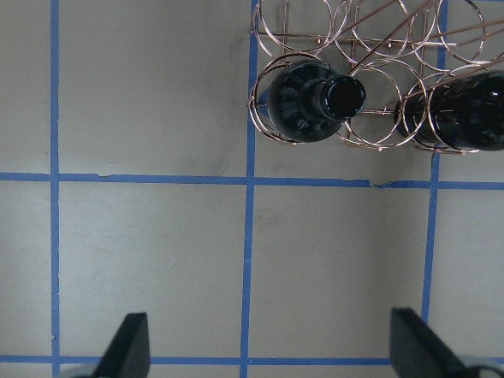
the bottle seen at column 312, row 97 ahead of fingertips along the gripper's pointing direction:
12.3 centimeters
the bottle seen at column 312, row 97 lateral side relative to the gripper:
Right
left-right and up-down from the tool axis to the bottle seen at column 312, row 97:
Right: 4.0 centimeters, then up: 10.0 centimeters
